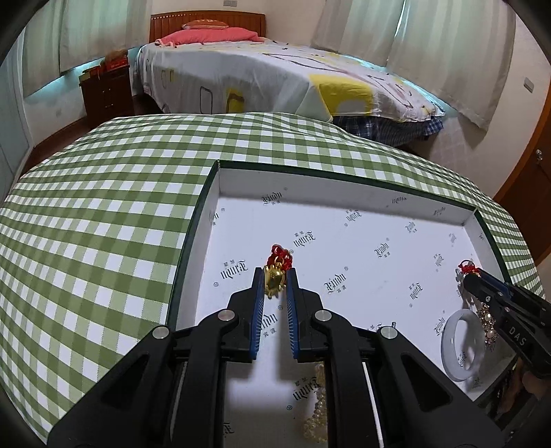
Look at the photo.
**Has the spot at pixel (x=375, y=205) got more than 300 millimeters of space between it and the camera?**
no

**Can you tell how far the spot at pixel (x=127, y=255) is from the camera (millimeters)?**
134

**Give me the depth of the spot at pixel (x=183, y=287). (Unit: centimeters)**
10.0

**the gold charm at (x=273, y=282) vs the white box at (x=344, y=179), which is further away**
white box

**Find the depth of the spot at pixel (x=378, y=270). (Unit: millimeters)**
156

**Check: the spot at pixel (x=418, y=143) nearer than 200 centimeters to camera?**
yes

